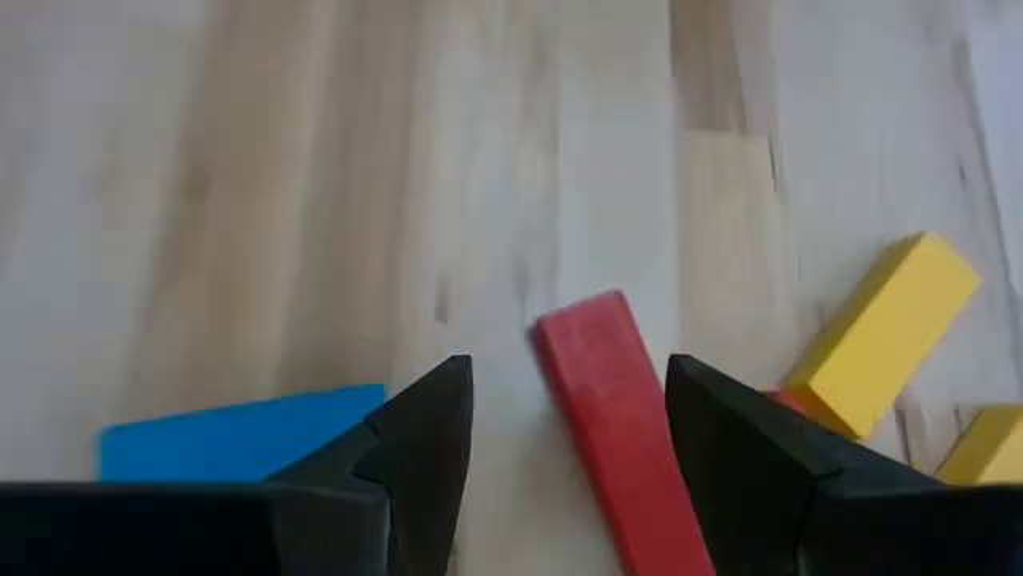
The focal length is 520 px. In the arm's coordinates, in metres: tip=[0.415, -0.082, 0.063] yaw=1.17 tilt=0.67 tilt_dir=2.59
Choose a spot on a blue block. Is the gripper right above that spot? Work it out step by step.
Blue block: pixel (238, 436)
Going straight down, the gripper lands at: (528, 404)
Error right in the picture: about -0.084 m
Error up in the picture: about -0.010 m
Picture right, in the arm's axes = (cos(yaw), sin(yaw)) = (cos(1.17), sin(1.17)) = (0.390, 0.921)
Picture up, in the arm's axes = (-sin(yaw), cos(yaw)) = (-0.921, 0.390)
Move = error right * picture right + error up * picture up = -0.084 * (0.390, 0.921) + (-0.010) * (-0.921, 0.390) = (-0.024, -0.081) m
Goal = tip + move = (0.415, -0.082) + (-0.024, -0.081) = (0.391, -0.163) m
Length of the move = sqrt((-0.024)^2 + (-0.081)^2) = 0.084 m
Lined up (within 0.02 m)? 0.084 >= 0.02, so no
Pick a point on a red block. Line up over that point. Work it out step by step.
Red block: pixel (617, 420)
Going straight down, the gripper lands at: (528, 404)
Error right in the picture: about 0.026 m
Error up in the picture: about -0.005 m
Picture right, in the arm's axes = (cos(yaw), sin(yaw)) = (cos(1.17), sin(1.17)) = (0.390, 0.921)
Picture up, in the arm's axes = (-sin(yaw), cos(yaw)) = (-0.921, 0.390)
Move = error right * picture right + error up * picture up = 0.026 * (0.390, 0.921) + (-0.005) * (-0.921, 0.390) = (0.015, 0.022) m
Goal = tip + move = (0.415, -0.082) + (0.015, 0.022) = (0.430, -0.060) m
Length of the move = sqrt(0.015^2 + 0.022^2) = 0.027 m
Lined up to begin with (within 0.02 m)? 0.027 >= 0.02, so no
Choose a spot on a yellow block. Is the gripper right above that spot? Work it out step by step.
Yellow block: pixel (883, 328)
Going straight down, the gripper lands at: (528, 404)
Error right in the picture: about 0.119 m
Error up in the picture: about 0.025 m
Picture right, in the arm's axes = (cos(yaw), sin(yaw)) = (cos(1.17), sin(1.17)) = (0.390, 0.921)
Picture up, in the arm's axes = (-sin(yaw), cos(yaw)) = (-0.921, 0.390)
Move = error right * picture right + error up * picture up = 0.119 * (0.390, 0.921) + 0.025 * (-0.921, 0.390) = (0.023, 0.119) m
Goal = tip + move = (0.415, -0.082) + (0.023, 0.119) = (0.438, 0.037) m
Length of the move = sqrt(0.023^2 + 0.119^2) = 0.121 m
Lined up (within 0.02 m)? 0.121 >= 0.02, so no
